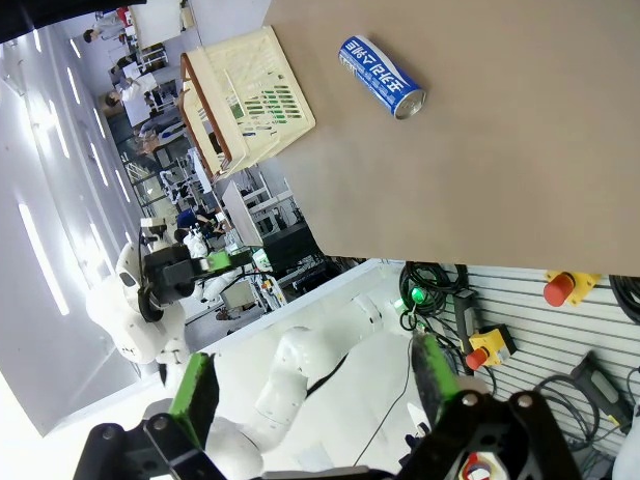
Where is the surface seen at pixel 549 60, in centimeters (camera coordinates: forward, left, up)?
(27.5, -21.0, 16.7)

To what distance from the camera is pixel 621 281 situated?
39.8 cm

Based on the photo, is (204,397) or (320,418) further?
(320,418)

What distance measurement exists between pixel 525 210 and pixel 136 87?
20.609ft

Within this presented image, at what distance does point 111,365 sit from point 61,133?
3469 mm

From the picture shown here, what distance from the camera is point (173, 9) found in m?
4.60

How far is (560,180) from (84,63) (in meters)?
7.40

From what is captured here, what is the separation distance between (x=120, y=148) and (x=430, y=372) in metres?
6.72

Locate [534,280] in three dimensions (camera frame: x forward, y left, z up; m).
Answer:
(0.584, -0.375, -0.069)

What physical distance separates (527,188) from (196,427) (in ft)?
1.29

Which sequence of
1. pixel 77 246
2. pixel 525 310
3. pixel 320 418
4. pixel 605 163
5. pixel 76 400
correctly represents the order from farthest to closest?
pixel 77 246 → pixel 76 400 → pixel 320 418 → pixel 525 310 → pixel 605 163

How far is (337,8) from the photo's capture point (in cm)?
50.7

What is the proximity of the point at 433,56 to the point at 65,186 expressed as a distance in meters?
5.09

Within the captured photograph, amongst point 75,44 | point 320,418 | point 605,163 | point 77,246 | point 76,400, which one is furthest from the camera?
point 75,44

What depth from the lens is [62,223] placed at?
146.46 inches

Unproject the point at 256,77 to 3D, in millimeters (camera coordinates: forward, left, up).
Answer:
(695, 126, 324)

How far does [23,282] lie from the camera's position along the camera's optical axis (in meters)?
2.35

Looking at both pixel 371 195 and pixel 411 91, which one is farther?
pixel 371 195

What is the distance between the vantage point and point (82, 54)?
5.27 metres

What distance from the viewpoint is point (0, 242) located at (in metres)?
2.22

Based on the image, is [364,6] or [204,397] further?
[364,6]

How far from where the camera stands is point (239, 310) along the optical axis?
14.233 ft

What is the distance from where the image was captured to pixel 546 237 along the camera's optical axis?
1.227ft
